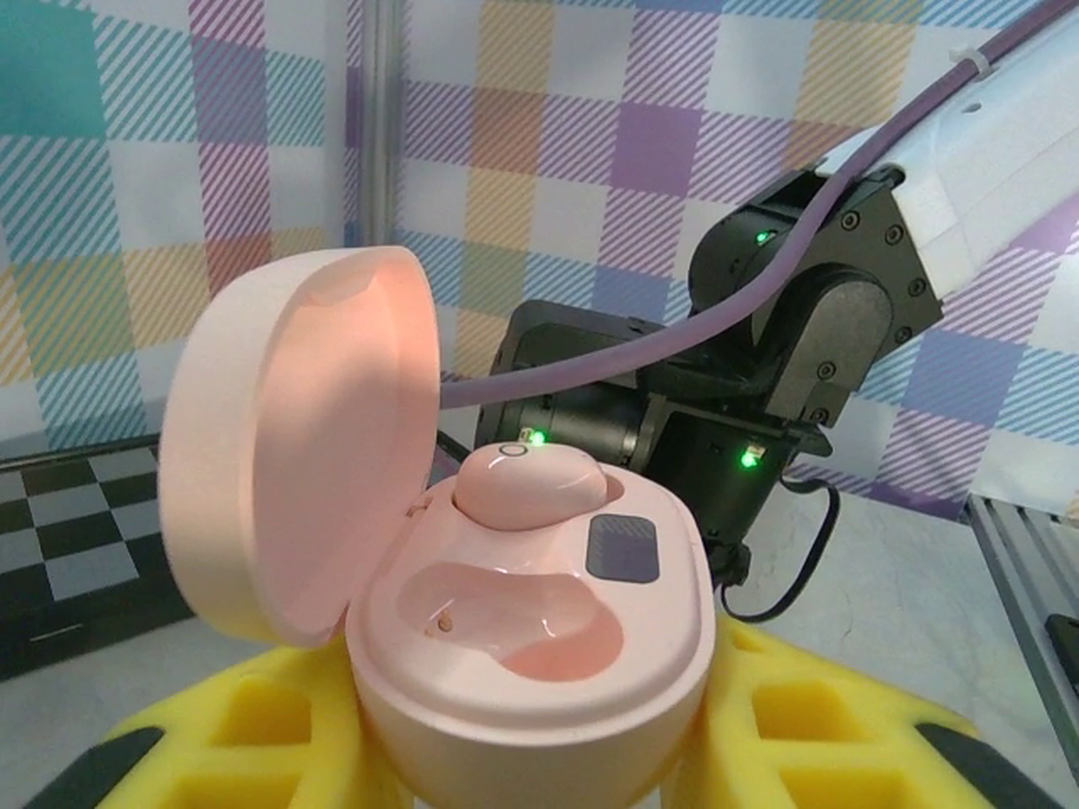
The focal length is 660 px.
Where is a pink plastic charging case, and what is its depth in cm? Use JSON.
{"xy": [297, 437], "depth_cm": 7.2}
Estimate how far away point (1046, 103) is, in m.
0.217
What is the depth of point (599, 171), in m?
0.742
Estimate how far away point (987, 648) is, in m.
0.462
